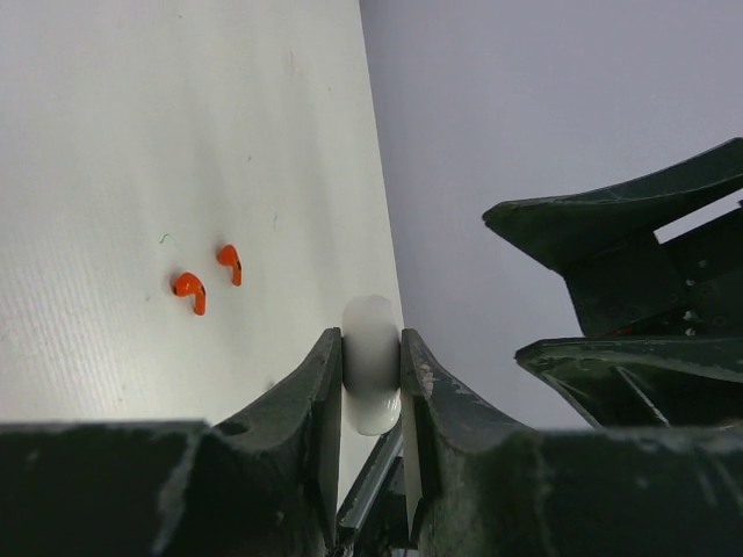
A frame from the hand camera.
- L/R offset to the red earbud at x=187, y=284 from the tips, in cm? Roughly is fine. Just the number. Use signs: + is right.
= -11
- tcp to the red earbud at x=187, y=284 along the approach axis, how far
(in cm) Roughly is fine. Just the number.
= 9
